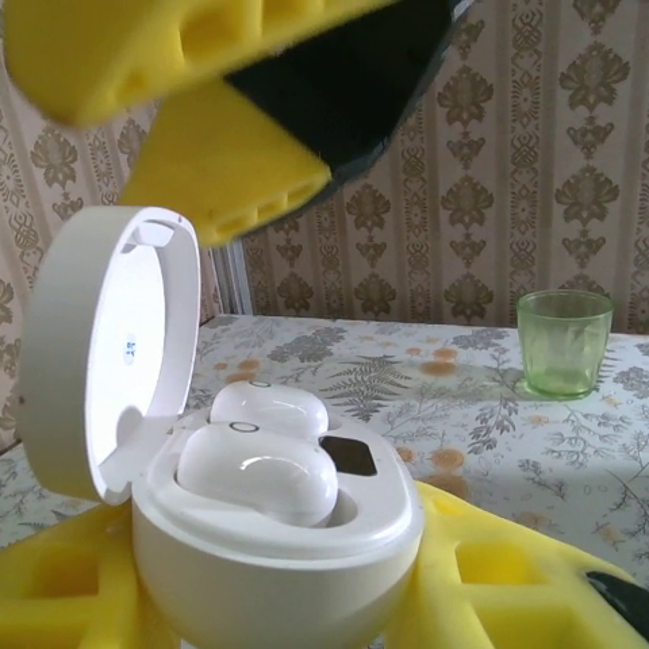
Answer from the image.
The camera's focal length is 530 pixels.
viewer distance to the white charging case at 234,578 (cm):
5.5
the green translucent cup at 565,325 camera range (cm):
47.9
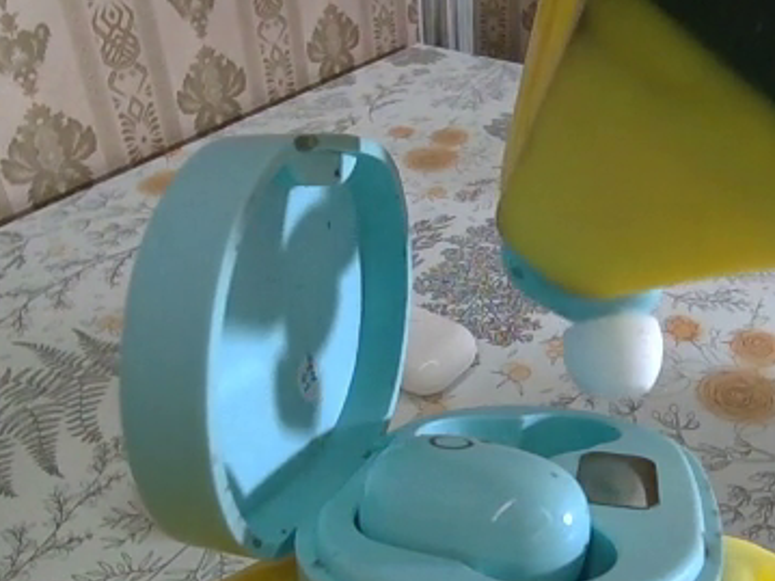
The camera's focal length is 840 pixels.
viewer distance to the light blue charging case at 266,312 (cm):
9.0
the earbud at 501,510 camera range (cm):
7.0
